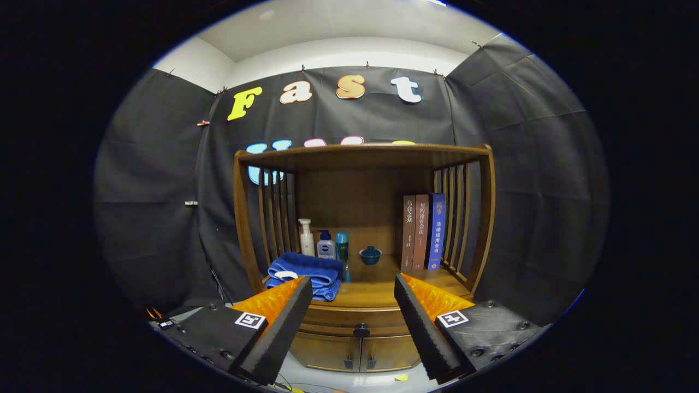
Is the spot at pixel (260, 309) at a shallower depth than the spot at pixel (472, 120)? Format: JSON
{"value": true}
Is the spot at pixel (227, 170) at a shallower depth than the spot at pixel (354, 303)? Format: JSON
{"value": false}
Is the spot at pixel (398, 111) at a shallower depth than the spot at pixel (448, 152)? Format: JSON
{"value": false}
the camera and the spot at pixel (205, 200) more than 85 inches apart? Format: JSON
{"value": false}
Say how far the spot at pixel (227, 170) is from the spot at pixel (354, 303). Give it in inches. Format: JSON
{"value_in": 46.3}
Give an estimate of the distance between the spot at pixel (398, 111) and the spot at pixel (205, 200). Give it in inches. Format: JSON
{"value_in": 59.7}
